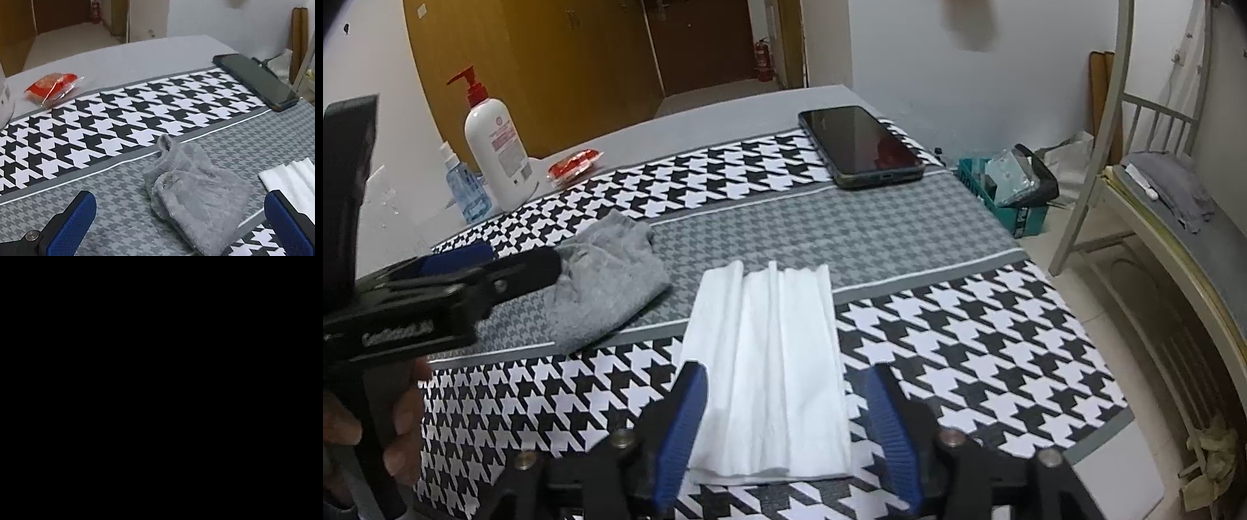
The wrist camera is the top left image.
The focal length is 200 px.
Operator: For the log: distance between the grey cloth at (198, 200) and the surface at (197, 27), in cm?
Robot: 134.5 centimetres
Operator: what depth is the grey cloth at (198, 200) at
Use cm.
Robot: 15.1 centimetres
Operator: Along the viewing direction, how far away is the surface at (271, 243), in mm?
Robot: 133 millimetres
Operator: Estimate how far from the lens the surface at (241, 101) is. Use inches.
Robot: 10.8 inches
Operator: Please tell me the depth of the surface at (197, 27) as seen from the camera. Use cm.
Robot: 125.1 centimetres
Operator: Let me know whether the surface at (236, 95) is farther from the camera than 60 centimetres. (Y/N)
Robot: N
